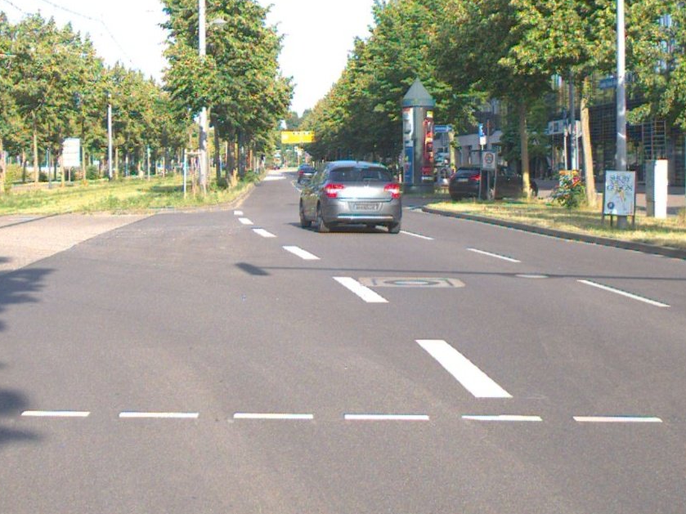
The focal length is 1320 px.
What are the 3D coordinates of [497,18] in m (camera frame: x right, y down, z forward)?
(4.33, -6.38, 36.90)

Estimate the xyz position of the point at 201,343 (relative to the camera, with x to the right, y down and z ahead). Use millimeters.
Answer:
(-1202, 699, 11210)

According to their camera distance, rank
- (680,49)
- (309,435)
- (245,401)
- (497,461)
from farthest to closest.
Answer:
(680,49), (245,401), (309,435), (497,461)

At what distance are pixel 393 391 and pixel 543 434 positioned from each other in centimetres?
157

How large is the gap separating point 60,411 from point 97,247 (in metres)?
14.9

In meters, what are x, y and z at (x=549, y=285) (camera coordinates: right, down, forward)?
(2.56, 0.33, 16.69)

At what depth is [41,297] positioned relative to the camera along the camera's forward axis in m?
14.5

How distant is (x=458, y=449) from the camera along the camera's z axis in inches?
283

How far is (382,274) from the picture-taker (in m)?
17.9

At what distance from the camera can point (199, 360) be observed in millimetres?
10142

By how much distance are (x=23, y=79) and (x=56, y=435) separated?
235 feet

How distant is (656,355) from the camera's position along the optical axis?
10801 mm

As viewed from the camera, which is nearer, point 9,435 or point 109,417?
point 9,435

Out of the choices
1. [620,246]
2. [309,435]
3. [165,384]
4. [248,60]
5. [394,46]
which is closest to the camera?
[309,435]

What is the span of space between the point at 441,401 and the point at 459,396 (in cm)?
32

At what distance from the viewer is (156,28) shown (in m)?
58.4

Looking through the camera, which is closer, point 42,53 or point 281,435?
point 281,435

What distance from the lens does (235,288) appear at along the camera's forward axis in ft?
51.8

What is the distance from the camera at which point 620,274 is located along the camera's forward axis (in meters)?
18.5

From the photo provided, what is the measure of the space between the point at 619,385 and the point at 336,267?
33.2 feet

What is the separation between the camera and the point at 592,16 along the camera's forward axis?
120 feet

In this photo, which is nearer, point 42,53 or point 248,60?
point 248,60

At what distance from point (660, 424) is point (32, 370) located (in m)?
4.47
